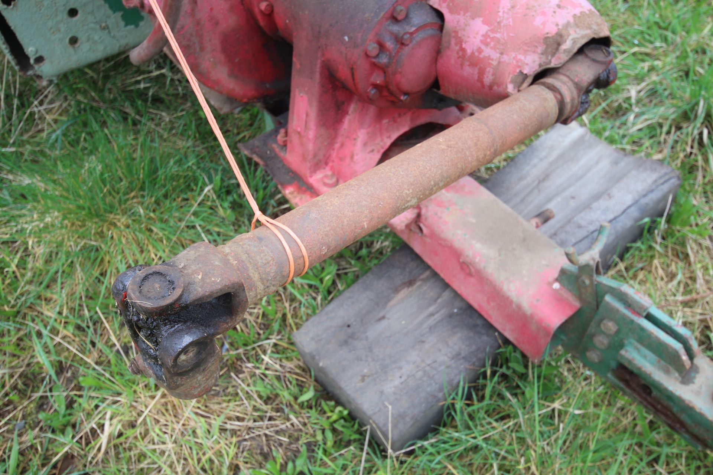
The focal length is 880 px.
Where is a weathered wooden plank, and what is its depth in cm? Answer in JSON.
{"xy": [433, 323], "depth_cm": 140.1}
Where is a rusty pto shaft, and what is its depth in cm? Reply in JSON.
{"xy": [326, 230], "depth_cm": 96.6}
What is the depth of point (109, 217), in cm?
156.2
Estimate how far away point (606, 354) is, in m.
1.241
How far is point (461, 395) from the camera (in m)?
1.346
